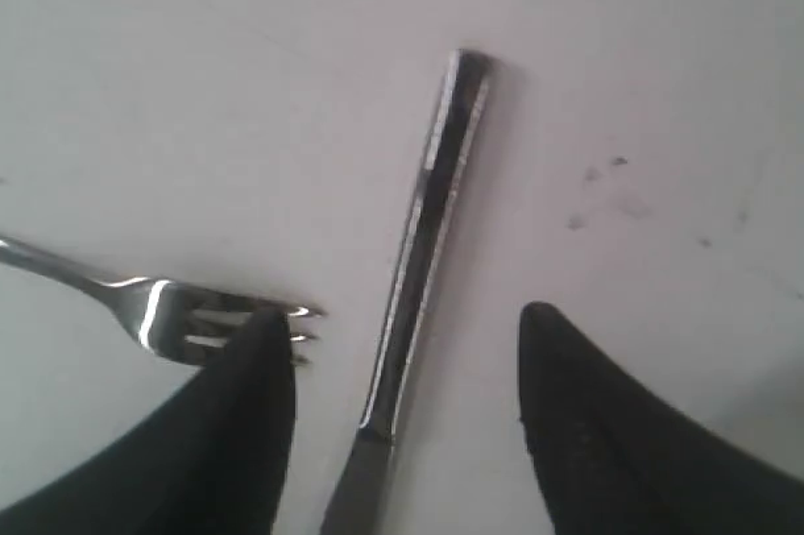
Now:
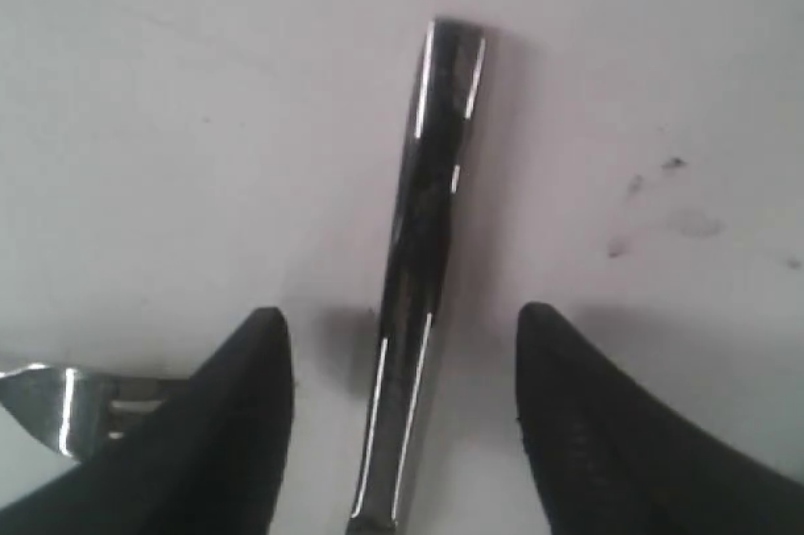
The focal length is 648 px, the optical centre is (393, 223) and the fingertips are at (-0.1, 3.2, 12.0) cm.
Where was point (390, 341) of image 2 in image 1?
[405, 289]
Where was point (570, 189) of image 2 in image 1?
[542, 176]
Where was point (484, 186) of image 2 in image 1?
[481, 175]
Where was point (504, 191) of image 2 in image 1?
[494, 176]
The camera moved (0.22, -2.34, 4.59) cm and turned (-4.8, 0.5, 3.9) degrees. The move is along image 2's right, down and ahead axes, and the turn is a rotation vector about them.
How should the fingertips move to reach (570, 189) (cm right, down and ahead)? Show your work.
In image 1: (542, 176)
Lens distortion: small
Without the rotation = (542, 176) rotated by (4.8, -0.5, -3.9) degrees = (532, 111)
Shift in y = 111 − 189 = -78 px
Pixels from centre = 111 − 223 = -112 px
Depth = (focal length × move down − pixels from centre × move ahead) ÷ shift = (648 × (-2.34) − (-112) × 4.59) ÷ (-78) = (-1516.32 − (-514.08)) ÷ (-78) = -1002.24 ÷ (-78) = 12.8 cm
Right of the camera = (x − centre x) × depth ÷ focal length = (570 − 393) × 12.8 ÷ 648 = 3.5 cm
Down from the camera = (y − centre y) × depth ÷ focal length = (189 − 223) × 12.8 ÷ 648 = -0.7 cm
From the fingertips = (right, down, depth) − fingertips = (3.5, -0.7, 12.8) − (-0.1, 3.2, 12.0) = (3.6, -3.9, 0.8) cm
Between the fingers? no
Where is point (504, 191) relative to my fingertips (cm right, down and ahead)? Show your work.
In image 1: (494, 176)
Lens distortion: small
Without the rotation = (494, 176) rotated by (4.8, -0.5, -3.9) degrees = (484, 114)
Shift in y = 114 − 191 = -77 px
Pixels from centre = 114 − 223 = -109 px
Depth = (focal length × move down − pixels from centre × move ahead) ÷ shift = (648 × (-2.34) − (-109) × 4.59) ÷ (-77) = (-1516.32 − (-500.31)) ÷ (-77) = -1016.01 ÷ (-77) = 13.2 cm
Right of the camera = (x − centre x) × depth ÷ focal length = (504 − 393) × 13.2 ÷ 648 = 2.3 cm
Down from the camera = (y − centre y) × depth ÷ focal length = (191 − 223) × 13.2 ÷ 648 = -0.7 cm
From the fingertips = (right, down, depth) − fingertips = (2.3, -0.7, 13.2) − (-0.1, 3.2, 12.0) = (2.4, -3.9, 1.2) cm
Between the fingers? no
